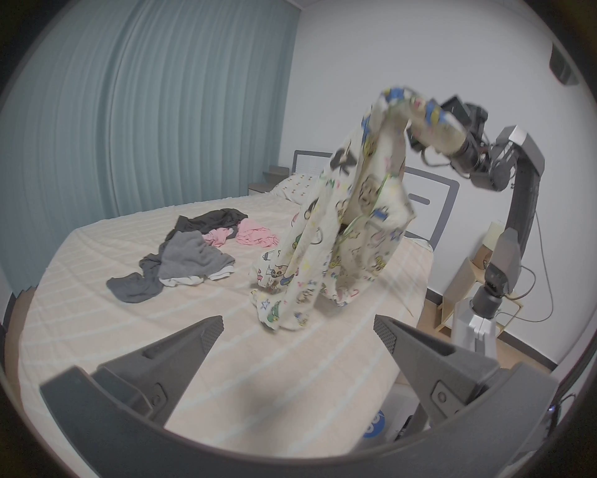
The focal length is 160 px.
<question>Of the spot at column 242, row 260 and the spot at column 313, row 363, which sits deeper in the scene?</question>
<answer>the spot at column 242, row 260</answer>
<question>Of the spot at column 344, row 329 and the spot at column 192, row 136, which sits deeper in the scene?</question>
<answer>the spot at column 192, row 136</answer>
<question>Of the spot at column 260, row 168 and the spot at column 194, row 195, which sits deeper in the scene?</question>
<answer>the spot at column 260, row 168</answer>
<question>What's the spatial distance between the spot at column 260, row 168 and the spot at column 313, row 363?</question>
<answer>~1.892 m</answer>
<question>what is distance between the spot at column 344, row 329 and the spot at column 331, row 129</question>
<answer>~1.513 m</answer>
